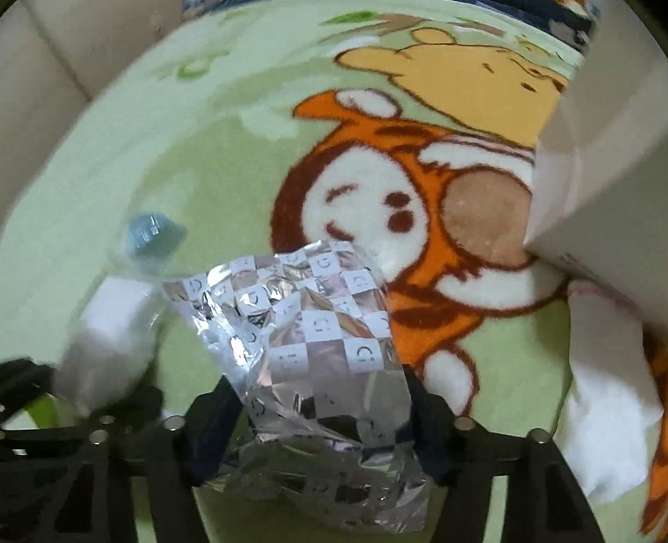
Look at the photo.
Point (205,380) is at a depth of 12 centimeters.
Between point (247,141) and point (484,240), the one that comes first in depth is point (484,240).
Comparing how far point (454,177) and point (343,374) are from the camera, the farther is point (454,177).
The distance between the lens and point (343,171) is 16 centimeters.
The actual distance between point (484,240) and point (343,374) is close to 11 centimeters.
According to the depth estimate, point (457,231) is 14 centimeters from the camera.
